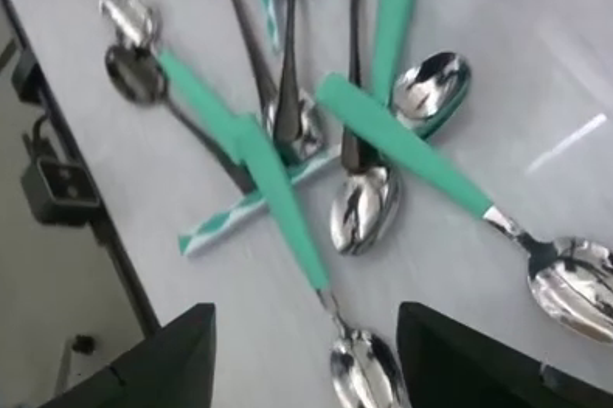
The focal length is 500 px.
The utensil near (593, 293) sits 173 millimeters from the gripper's fingertips.
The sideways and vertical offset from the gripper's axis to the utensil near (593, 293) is 136 millimeters to the right and 44 millimeters down.
